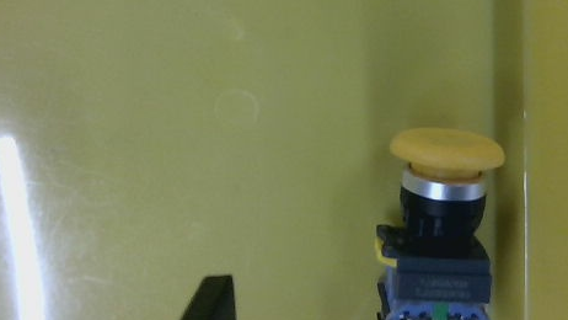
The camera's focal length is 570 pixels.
| fingertip aim correction toward the yellow-capped button at 440,153 (centimetres; use signs: + is right and up) | +1.3, +3.0 |
| forward gripper travel left to the yellow-capped button at 440,153 (centimetres) | 3.0 |
